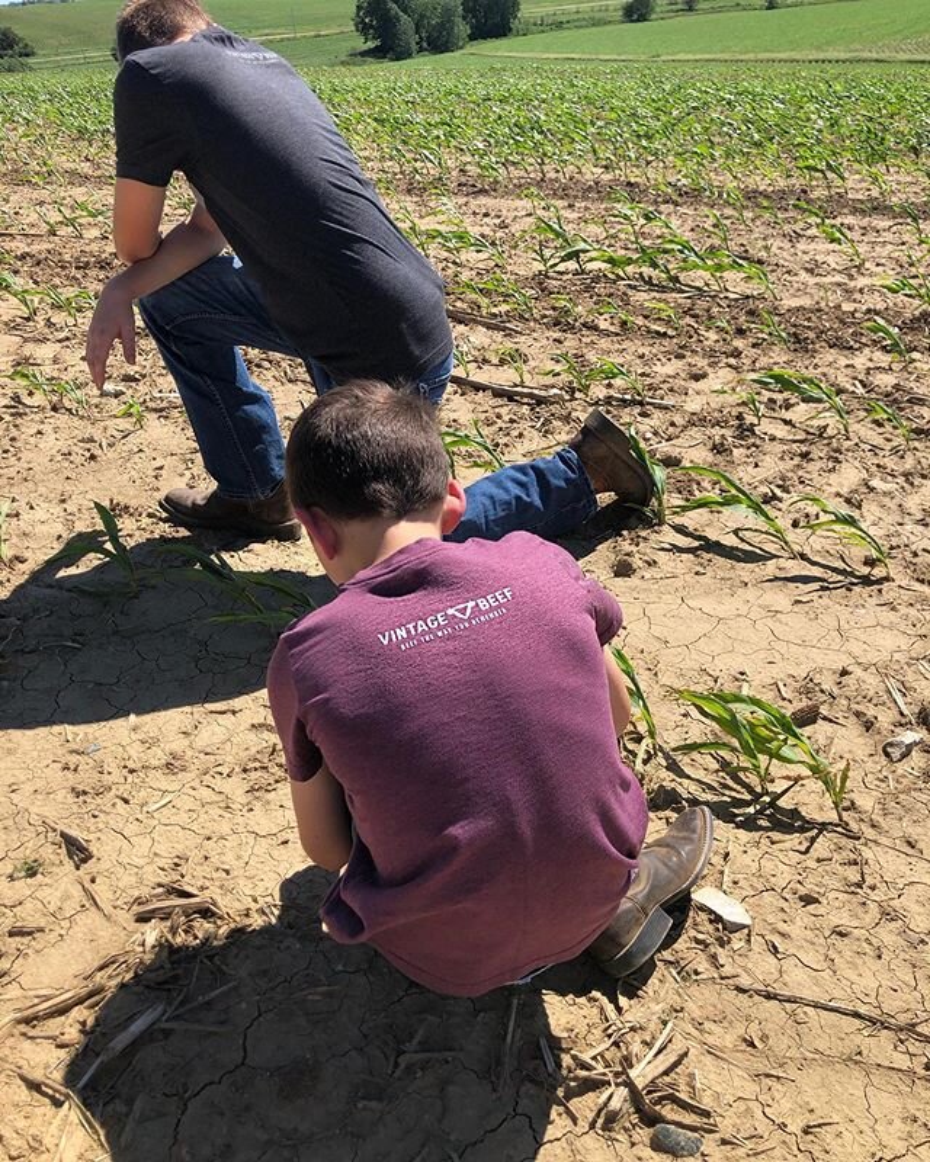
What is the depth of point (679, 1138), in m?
1.747
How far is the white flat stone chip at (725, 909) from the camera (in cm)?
217.2
